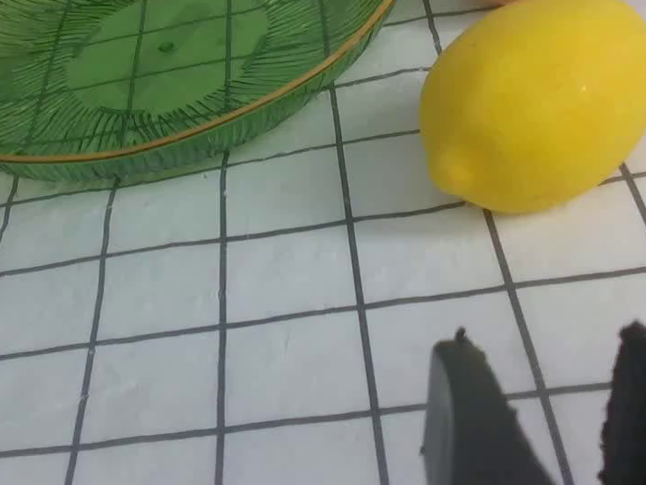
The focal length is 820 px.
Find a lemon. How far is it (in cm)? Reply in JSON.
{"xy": [544, 84], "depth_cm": 24.2}
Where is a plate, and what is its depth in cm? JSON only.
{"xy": [129, 38], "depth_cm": 43.0}
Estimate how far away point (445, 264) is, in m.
0.276
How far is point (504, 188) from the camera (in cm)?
25.9
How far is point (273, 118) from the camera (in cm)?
32.4
